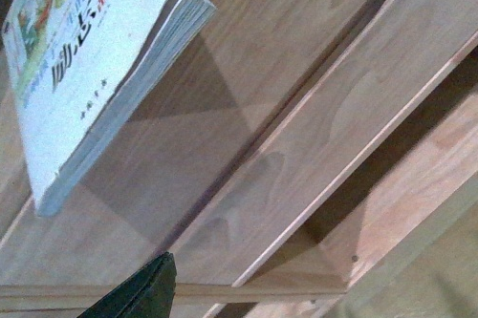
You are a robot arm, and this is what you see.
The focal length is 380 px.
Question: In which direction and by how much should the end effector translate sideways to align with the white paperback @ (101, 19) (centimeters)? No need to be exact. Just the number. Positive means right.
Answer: -11

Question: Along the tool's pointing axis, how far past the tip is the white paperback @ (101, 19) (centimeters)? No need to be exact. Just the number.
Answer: 14

